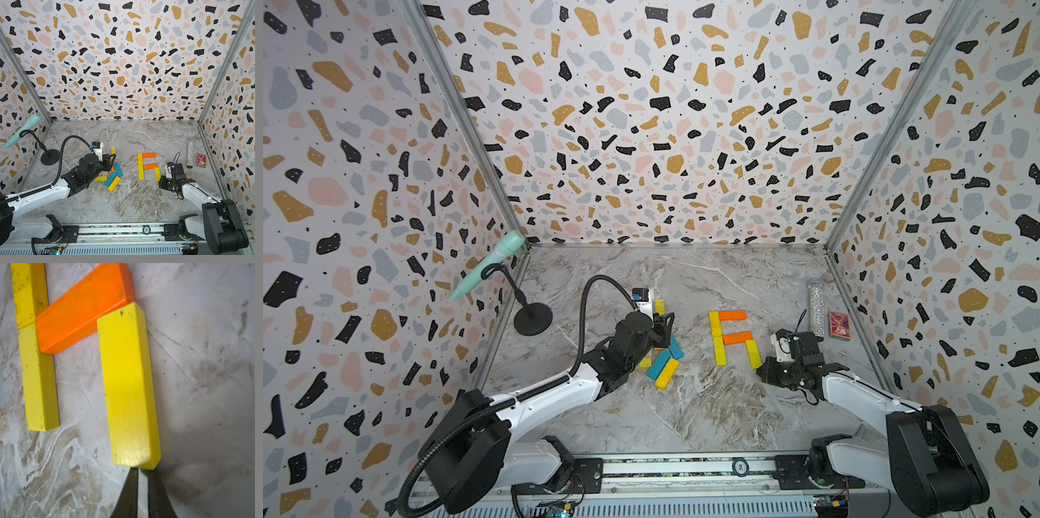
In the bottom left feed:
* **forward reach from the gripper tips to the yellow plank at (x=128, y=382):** 0.014 meters
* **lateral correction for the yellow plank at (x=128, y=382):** Left: 0.010 meters
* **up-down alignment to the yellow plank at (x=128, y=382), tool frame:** Up: 0.054 meters
